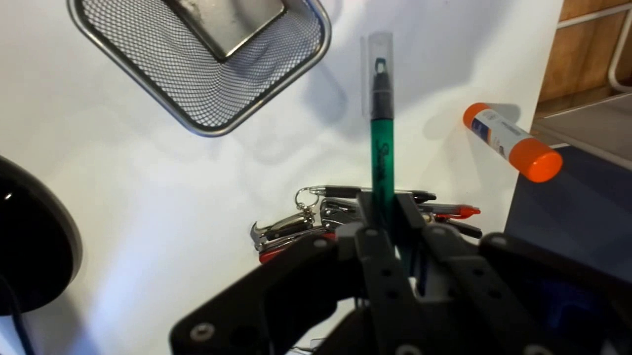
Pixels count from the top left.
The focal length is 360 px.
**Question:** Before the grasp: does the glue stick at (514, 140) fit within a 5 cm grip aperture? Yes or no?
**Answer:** yes

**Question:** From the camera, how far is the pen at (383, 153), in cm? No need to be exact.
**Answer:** 16

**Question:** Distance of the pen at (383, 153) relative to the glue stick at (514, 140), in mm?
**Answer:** 185

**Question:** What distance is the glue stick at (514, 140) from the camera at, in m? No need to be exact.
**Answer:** 0.29

